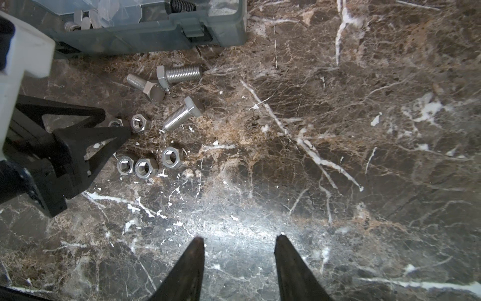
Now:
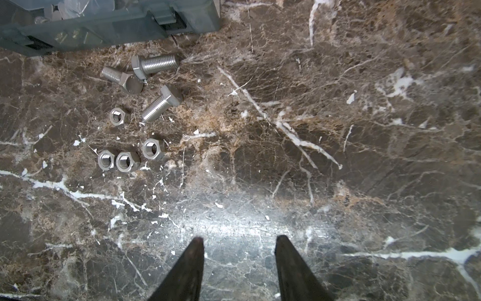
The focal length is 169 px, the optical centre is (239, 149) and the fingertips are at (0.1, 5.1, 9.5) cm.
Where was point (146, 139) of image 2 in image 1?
[166, 147]
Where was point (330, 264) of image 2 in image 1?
[345, 287]
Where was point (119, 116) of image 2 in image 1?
[140, 122]
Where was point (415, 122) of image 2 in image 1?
[442, 149]
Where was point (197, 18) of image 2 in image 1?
[225, 33]
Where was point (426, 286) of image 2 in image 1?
out of view
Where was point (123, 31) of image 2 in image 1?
[149, 40]
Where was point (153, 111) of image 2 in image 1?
[175, 120]
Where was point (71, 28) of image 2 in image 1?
[101, 36]
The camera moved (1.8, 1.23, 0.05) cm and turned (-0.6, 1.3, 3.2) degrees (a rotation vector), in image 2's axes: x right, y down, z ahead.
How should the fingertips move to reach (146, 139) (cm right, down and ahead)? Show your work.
Match in image 1: (166, 147)
Lens distortion: small
Without the rotation = (166, 147) rotated by (0.6, -1.3, -3.2) degrees = (161, 149)
Parallax in x = 161 − 146 = 15 px
Pixels from centre = 161 − 239 = -78 px
Depth = (focal length × move right − pixels from centre × move ahead) ÷ parallax = (169 × 1.8 − (-78) × 0.05) ÷ 15 = (304.2 − (-3.9)) ÷ 15 = 308.1 ÷ 15 = 20.5 cm
Right of the camera = (x − centre x) × depth ÷ focal length = (146 − 239) × 20.5 ÷ 169 = -11.3 cm
Down from the camera = (y − centre y) × depth ÷ focal length = (139 − 149) × 20.5 ÷ 169 = -1.2 cm
Offset = (right, down, depth) − fingertips = (-11.3, -1.2, 20.5) − (0.1, 5.1, 9.5) = (-11.4, -6.3, 11.0) cm
Is that point where the fingertips would close? no
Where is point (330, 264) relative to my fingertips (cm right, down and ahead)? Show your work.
Match in image 1: (345, 287)
Lens distortion: small
Without the rotation = (345, 287) rotated by (0.6, -1.3, -3.2) degrees = (346, 276)
Parallax in x = 346 − 330 = 16 px
Pixels from centre = 346 − 239 = 107 px
Depth = (focal length × move right − pixels from centre × move ahead) ÷ parallax = (169 × 1.8 − 107 × 0.05) ÷ 16 = (304.2 − 5.35) ÷ 16 = 298.85 ÷ 16 = 18.7 cm
Right of the camera ≈ 10.0 cm
Down from the camera ≈ 11.9 cm
Offset = (right, down, depth) − fingertips = (10.0, 11.9, 18.7) − (0.1, 5.1, 9.5) = (9.9, 6.8, 9.2) cm
Is that point where the fingertips would close? no
